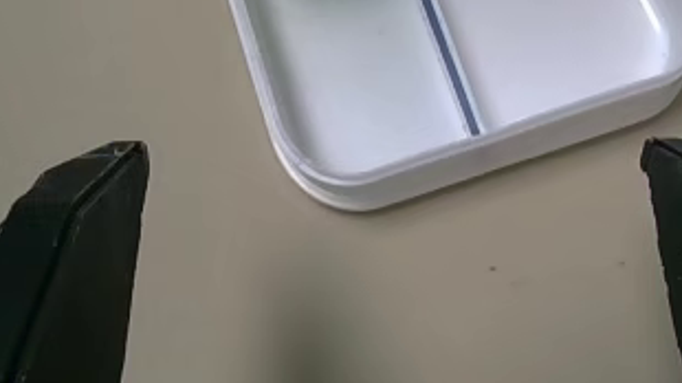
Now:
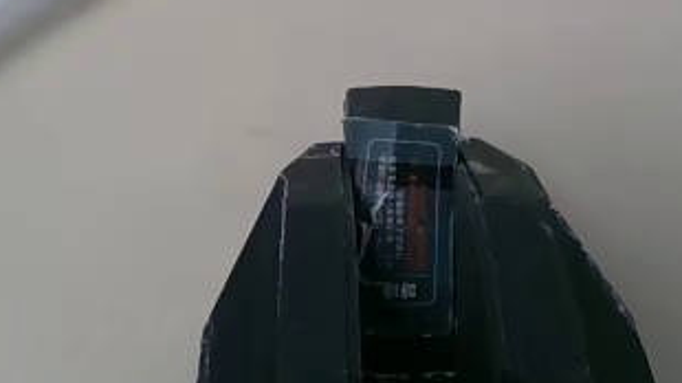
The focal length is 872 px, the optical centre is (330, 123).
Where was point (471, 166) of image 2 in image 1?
on the gripper
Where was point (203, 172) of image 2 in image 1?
out of view
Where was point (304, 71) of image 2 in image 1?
out of view
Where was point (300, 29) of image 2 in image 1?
out of view
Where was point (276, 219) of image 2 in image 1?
on the gripper
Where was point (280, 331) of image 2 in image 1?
on the gripper
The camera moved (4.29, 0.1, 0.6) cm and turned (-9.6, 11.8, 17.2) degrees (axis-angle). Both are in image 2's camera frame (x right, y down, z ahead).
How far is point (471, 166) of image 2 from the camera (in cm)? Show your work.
Same point in image 1: it moves with the camera, so can't triangulate
Depth ≈ 10.9 cm
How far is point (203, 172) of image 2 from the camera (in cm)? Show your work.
Same point in image 1: out of view, so can't triangulate
Depth ≈ 15.8 cm
